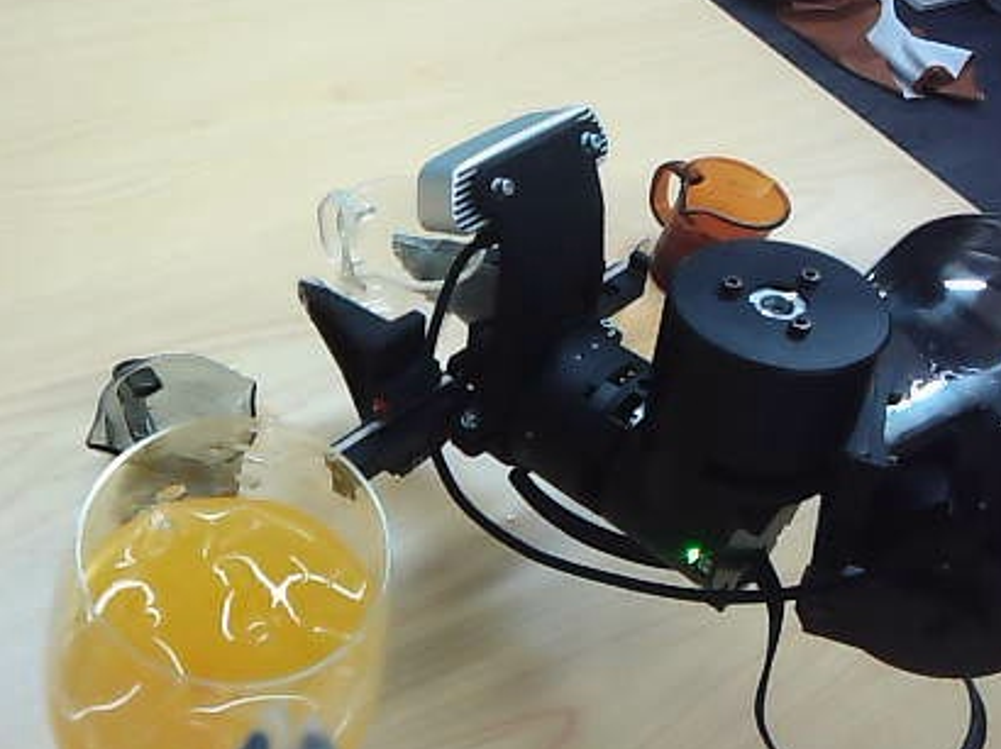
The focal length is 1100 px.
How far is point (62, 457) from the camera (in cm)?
47.1
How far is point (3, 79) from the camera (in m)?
0.640
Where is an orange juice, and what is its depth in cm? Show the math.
Position in the image: (228, 625)
Edges: (53, 728), (367, 569)
Size in the image = √((367 - 53)² + (728 - 569)²) = 352 px
Real size ≈ 7.8 cm
Depth = focal length × real size / size in the image = 1100 × 7.8 / 352 = 24.4 cm
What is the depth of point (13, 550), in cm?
43.8
